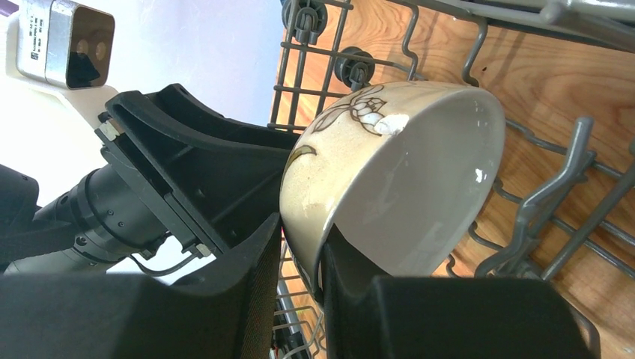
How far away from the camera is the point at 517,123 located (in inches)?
6.48

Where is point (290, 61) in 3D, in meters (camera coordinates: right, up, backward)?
(-0.037, 0.178, -0.494)

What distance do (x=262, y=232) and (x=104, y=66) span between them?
0.517 feet

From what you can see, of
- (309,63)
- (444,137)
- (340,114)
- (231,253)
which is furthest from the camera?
(309,63)

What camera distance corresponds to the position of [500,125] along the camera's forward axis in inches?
5.29

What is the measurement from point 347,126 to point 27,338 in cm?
10.3

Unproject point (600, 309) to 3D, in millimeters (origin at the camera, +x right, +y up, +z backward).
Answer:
(119, -55, -133)

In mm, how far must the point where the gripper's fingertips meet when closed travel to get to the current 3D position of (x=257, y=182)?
46

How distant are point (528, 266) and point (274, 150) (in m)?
0.14

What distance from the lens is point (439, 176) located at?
17.6 centimetres

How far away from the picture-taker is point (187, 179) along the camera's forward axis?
171mm

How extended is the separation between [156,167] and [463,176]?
159 millimetres

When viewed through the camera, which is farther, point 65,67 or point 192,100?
point 192,100

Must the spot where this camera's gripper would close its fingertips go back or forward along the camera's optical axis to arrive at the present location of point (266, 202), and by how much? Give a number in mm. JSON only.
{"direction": "forward", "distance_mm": 38}

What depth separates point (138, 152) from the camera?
16.8 cm

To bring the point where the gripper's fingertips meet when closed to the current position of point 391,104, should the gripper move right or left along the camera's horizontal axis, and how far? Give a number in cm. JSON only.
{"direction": "right", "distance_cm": 3.3}

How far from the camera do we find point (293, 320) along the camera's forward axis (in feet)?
1.48

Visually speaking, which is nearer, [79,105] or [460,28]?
[79,105]

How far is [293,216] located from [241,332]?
0.221 feet

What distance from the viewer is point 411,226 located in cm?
18.8

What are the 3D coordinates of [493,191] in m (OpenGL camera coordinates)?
(0.100, -0.008, -0.179)

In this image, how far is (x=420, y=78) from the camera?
0.756 feet

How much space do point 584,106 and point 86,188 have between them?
263mm

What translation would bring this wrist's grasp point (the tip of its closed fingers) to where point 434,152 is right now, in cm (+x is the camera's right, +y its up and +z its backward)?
(6.9, 3.2, -1.9)

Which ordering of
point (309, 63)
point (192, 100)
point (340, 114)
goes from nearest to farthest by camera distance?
point (340, 114)
point (192, 100)
point (309, 63)

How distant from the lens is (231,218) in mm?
182

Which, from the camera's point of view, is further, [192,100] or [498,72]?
[192,100]
